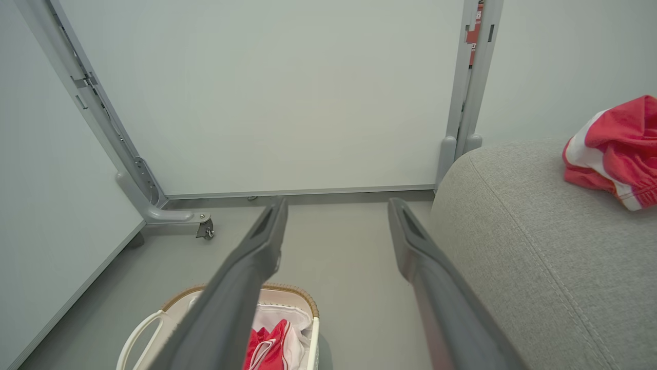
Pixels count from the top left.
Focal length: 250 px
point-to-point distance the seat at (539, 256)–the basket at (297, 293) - 355mm
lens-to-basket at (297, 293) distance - 449mm
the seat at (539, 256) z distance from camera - 253mm
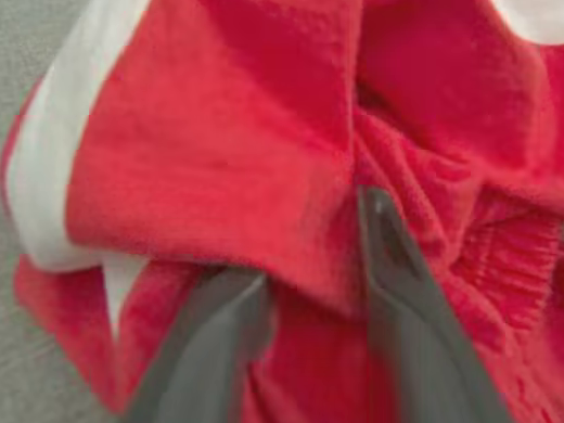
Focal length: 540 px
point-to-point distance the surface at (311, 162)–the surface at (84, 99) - 40mm
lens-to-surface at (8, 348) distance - 126mm
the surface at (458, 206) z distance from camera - 101mm
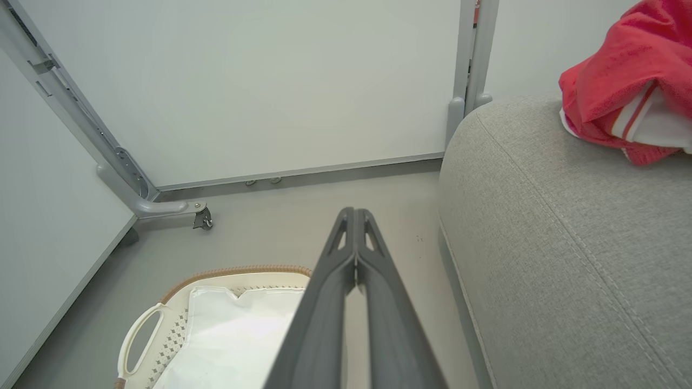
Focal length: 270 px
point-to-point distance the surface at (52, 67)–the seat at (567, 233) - 1051mm
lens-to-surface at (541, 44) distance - 588mm
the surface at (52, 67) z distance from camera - 608mm
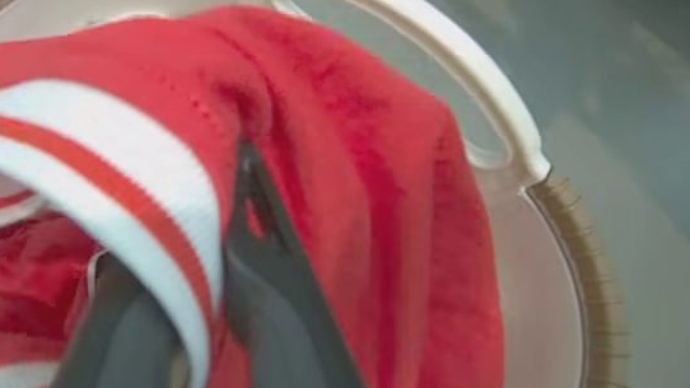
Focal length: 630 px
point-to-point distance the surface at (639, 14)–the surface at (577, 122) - 104mm
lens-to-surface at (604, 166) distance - 436mm
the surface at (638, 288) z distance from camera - 427mm
